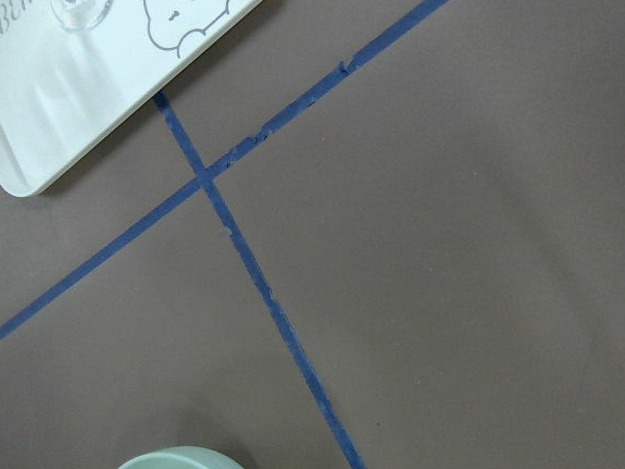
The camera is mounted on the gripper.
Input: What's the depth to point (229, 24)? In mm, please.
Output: About 362 mm from the camera.
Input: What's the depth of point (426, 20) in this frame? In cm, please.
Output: I'd estimate 31.8 cm.
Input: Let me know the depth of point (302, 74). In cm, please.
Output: The camera is 34.9 cm from point (302, 74).
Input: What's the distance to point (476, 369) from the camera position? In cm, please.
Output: 31.0 cm.
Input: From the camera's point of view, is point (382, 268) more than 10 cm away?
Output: Yes
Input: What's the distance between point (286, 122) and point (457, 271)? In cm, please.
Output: Looks like 15.4 cm.
